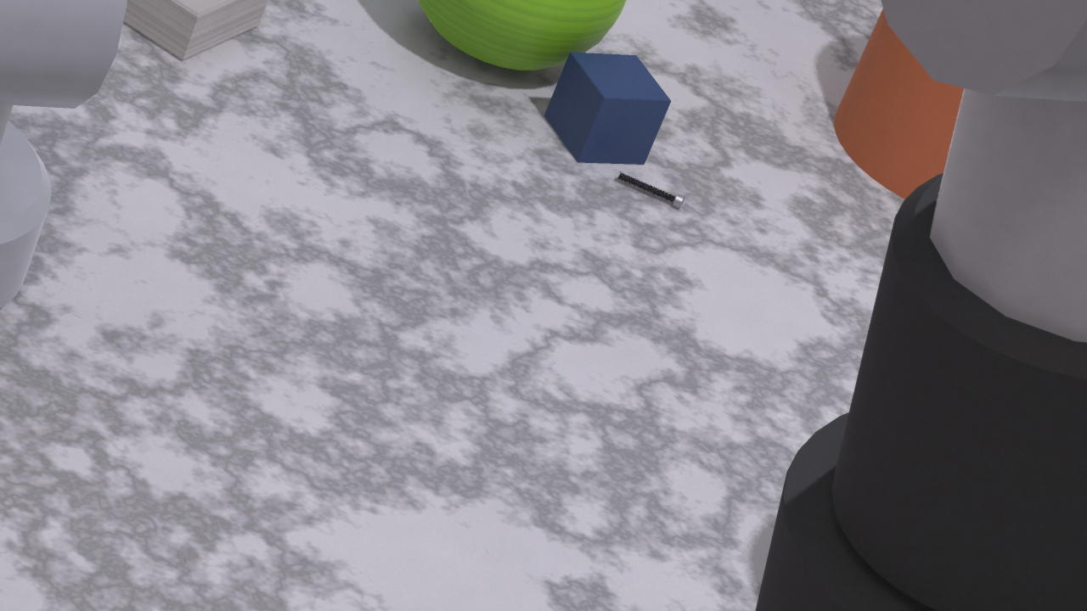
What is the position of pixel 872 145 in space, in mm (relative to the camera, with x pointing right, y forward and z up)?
(115, 1487, 56)

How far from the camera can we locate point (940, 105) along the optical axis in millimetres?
1466

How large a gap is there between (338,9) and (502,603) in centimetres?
31.8

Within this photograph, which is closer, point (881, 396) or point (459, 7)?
point (881, 396)

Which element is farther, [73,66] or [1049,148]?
[73,66]

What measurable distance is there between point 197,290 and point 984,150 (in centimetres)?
63.1

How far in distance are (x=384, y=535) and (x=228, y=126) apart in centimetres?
20.6

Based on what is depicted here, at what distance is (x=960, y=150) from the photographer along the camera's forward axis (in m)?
0.687

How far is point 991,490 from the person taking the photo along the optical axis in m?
0.695

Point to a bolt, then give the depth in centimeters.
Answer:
(653,190), 142.3 centimeters

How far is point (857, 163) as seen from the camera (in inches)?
58.79

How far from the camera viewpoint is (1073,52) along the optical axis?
629 mm

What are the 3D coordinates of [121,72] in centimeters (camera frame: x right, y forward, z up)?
(-13.7, 137.3, 7.5)

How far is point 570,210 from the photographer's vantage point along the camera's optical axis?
1.399m

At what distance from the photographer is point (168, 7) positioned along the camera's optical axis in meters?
1.387

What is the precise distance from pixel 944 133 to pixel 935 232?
0.776 m

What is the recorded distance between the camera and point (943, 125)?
1468mm

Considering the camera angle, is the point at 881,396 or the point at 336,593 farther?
the point at 336,593
